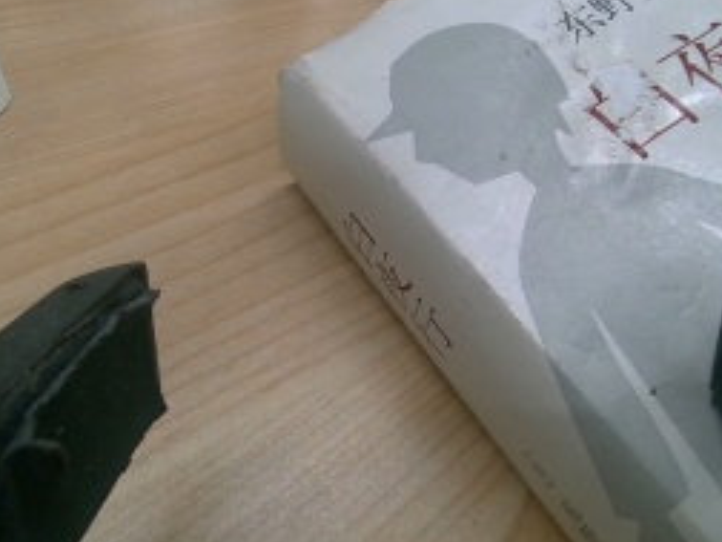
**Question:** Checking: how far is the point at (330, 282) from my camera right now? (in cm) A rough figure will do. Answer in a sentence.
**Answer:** The distance from the camera to the point at (330, 282) is 16 centimetres.

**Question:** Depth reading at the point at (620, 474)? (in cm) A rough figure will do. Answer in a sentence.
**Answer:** The point at (620, 474) appears at a camera distance of 10 centimetres.

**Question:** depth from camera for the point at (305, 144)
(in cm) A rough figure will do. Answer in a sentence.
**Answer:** The camera sees the point at (305, 144) at a depth of 15 centimetres.

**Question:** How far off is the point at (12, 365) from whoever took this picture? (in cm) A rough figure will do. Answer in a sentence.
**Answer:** The distance between the camera and the point at (12, 365) comes out to 6 centimetres.

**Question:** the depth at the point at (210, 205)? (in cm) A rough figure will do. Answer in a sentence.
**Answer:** Seen from the camera, the point at (210, 205) lies at a depth of 17 centimetres.

